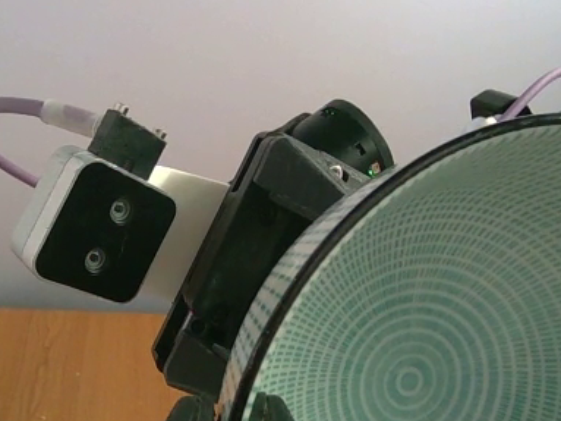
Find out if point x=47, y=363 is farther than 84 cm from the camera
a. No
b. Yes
a
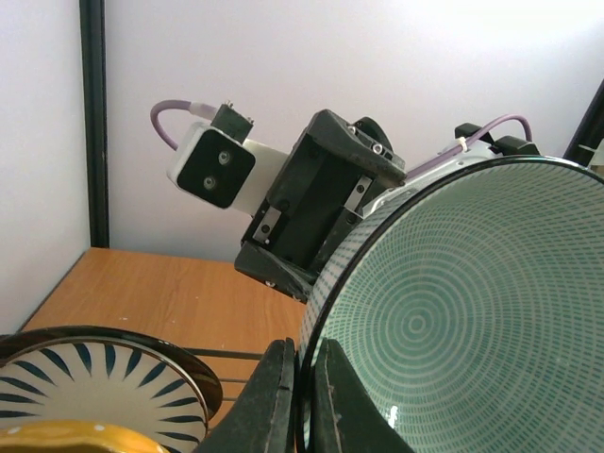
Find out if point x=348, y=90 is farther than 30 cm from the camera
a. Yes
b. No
a
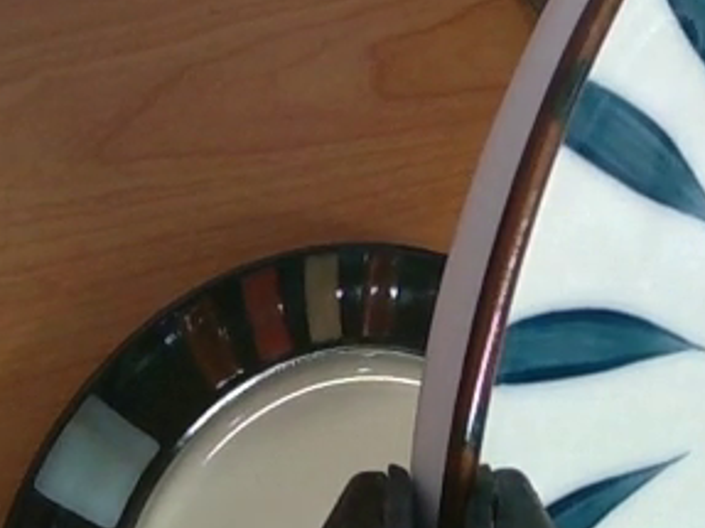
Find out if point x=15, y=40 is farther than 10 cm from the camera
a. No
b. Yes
b
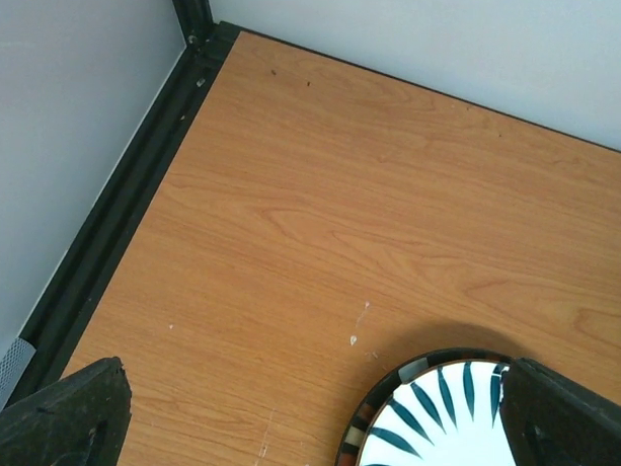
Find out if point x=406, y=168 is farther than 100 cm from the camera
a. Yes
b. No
b
